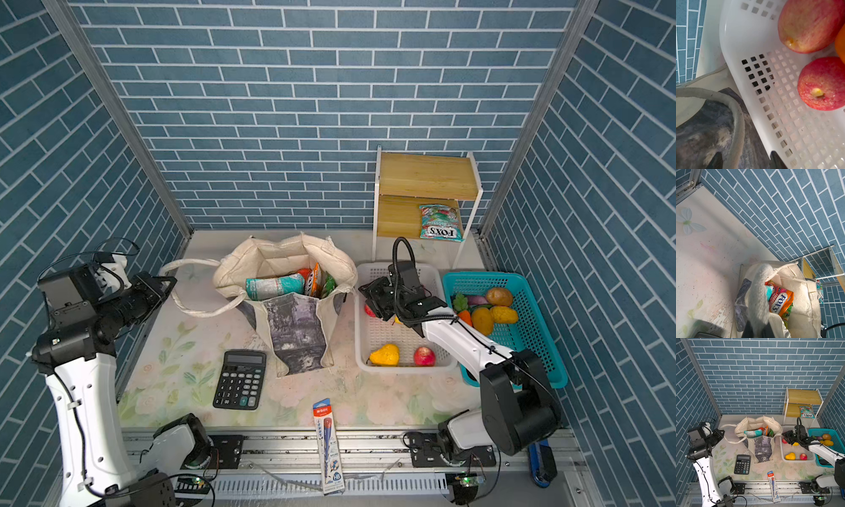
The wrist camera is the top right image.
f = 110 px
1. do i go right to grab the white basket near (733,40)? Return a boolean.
false
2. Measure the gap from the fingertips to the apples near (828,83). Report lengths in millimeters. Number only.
102
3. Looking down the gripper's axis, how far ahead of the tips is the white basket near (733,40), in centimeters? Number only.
9.9
